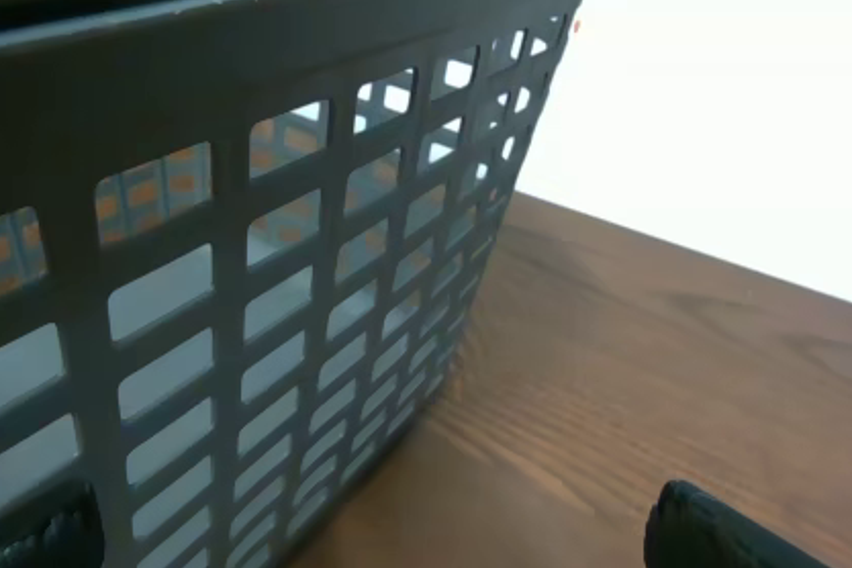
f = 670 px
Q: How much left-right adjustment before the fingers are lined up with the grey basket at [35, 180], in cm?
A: It comes to 4.7 centimeters to the left.
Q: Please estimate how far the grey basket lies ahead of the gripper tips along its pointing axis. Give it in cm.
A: Close to 2.0 centimeters.
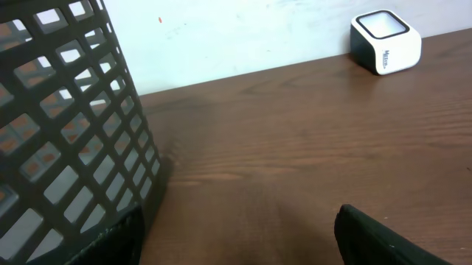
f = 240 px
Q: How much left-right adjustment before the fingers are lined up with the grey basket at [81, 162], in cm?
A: It comes to 11.7 centimeters to the left.
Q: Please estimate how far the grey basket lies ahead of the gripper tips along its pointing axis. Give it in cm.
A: Close to 8.0 centimeters.
